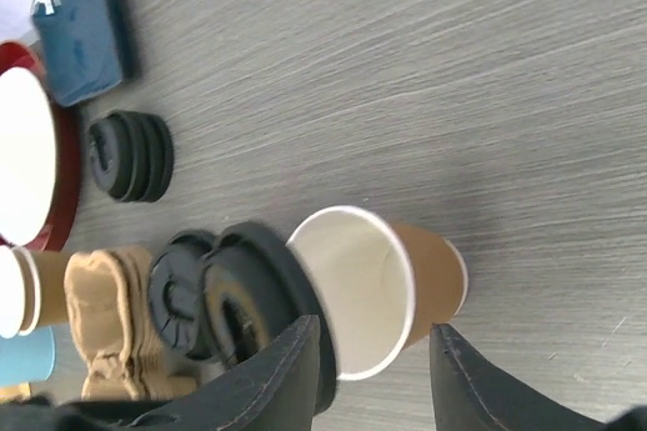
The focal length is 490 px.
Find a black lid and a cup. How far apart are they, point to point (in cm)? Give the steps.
Black lid: at (172, 292), depth ≈ 31.6 cm
Cup: at (386, 280), depth ≈ 34.0 cm
Gap in the image plane ≈ 13.9 cm
Depth gap = 34.0 − 31.6 = 2.4 cm
Straight-line distance = √(gap in the image plane² + depth gap²) = √(13.9² + 2.4²) = 14.1 cm
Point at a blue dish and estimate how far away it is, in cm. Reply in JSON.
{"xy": [78, 13], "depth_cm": 51.7}
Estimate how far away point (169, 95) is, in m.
0.476
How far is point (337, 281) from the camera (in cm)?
29.9
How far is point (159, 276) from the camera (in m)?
0.322
